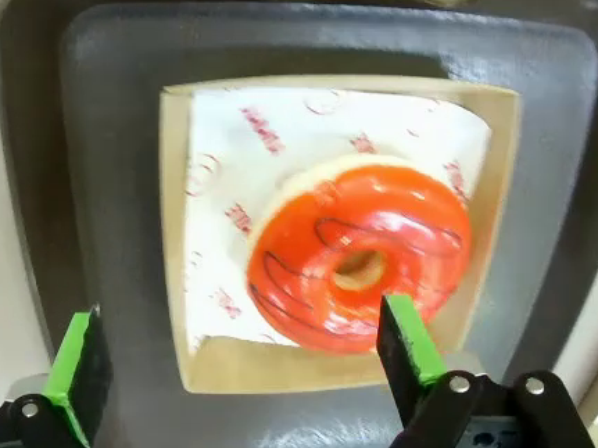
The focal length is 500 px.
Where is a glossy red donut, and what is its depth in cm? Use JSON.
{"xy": [378, 230], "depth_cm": 18.4}
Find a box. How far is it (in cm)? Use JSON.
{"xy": [226, 365], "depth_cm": 22.7}
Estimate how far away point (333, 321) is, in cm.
20.0
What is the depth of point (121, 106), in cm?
20.4
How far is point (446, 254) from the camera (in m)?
0.19
